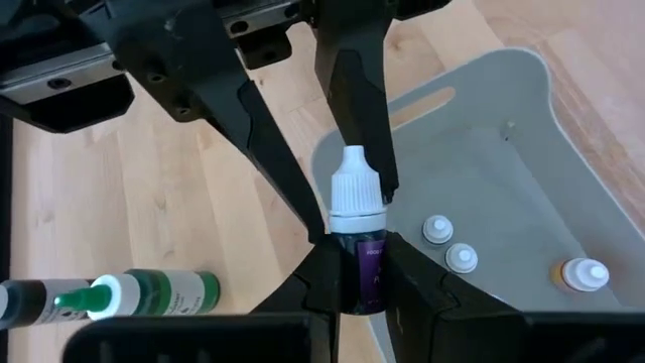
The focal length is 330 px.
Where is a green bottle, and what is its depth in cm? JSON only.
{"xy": [139, 291], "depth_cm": 19.7}
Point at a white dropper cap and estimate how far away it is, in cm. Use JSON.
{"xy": [586, 272], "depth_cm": 17.2}
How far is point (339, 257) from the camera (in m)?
0.085
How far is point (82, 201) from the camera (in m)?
0.343
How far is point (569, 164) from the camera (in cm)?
17.9
